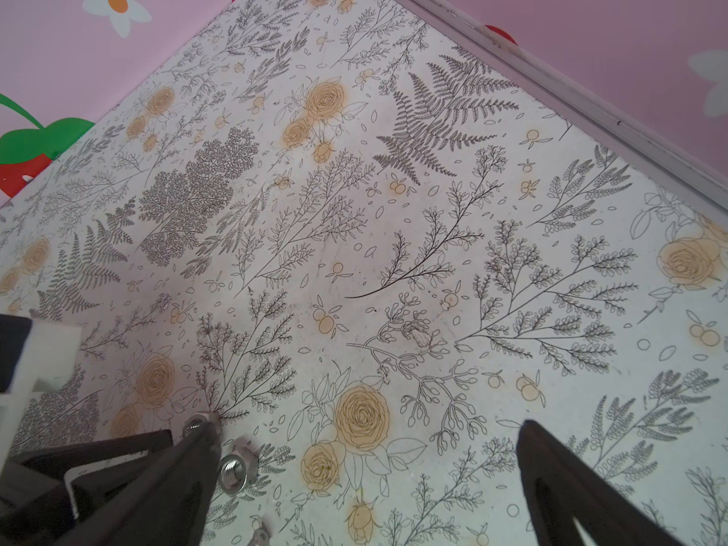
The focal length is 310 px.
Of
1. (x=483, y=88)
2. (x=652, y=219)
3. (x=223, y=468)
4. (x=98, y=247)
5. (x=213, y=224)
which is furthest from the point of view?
(x=98, y=247)

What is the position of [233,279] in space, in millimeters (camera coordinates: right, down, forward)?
(-115, 5, 271)

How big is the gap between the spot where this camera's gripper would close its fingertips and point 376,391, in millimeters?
120

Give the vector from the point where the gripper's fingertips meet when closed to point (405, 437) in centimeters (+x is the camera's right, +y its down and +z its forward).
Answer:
(2.5, 5.1, 10.4)

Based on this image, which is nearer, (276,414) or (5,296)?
(276,414)

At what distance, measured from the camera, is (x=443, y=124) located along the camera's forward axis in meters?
0.256

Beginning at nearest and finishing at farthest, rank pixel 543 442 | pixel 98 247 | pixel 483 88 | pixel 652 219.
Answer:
pixel 543 442
pixel 652 219
pixel 483 88
pixel 98 247

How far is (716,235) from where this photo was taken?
0.595 ft

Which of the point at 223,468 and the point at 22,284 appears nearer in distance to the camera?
the point at 223,468

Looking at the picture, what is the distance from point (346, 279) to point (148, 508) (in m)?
0.182

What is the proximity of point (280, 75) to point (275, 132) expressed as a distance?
2.75 inches

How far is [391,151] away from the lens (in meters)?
0.263

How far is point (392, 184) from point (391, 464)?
191 millimetres

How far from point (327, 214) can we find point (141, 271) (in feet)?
0.648

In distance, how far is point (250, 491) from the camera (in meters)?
0.218

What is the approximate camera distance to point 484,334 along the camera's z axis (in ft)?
0.667

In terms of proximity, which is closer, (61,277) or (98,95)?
(61,277)

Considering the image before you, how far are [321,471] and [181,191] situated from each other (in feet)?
0.924

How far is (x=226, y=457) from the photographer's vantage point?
8.70 inches

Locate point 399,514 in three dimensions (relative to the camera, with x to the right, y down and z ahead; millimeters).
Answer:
(22, 138, 190)

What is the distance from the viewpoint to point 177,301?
0.922ft

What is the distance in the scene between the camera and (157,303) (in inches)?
11.31

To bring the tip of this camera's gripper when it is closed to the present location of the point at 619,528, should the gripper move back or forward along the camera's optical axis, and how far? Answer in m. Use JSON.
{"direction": "back", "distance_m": 0.037}

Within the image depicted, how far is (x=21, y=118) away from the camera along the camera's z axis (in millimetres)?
383

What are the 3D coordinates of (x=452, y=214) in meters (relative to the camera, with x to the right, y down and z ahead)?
(0.068, -0.042, 0.232)

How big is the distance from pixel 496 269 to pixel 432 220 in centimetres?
5.8

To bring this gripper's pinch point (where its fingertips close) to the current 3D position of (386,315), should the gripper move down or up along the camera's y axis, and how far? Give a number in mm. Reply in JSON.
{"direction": "up", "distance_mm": 20}
